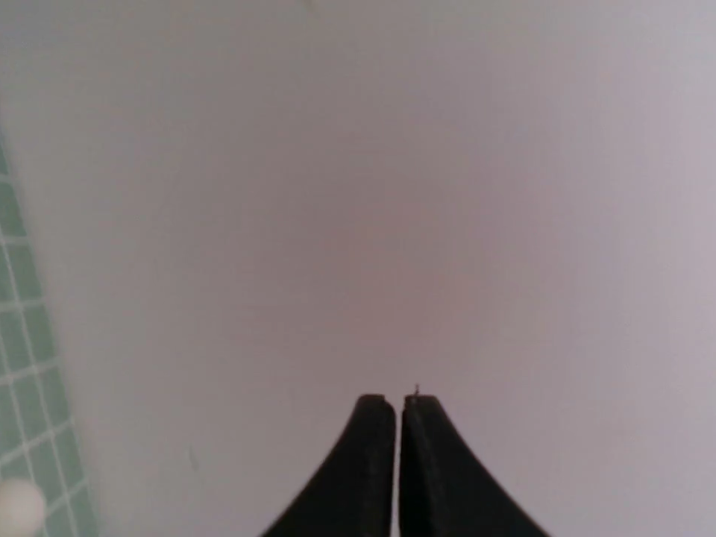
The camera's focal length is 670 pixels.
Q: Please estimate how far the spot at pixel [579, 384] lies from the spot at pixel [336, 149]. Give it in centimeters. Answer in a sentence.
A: The spot at pixel [579, 384] and the spot at pixel [336, 149] sit about 27.2 centimetres from each other.
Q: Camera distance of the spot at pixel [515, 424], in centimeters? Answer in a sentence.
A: Looking through the camera, the spot at pixel [515, 424] is about 54.6 centimetres away.
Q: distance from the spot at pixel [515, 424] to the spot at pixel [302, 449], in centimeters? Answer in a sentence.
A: The estimated distance from the spot at pixel [302, 449] to the spot at pixel [515, 424] is 18.3 centimetres.
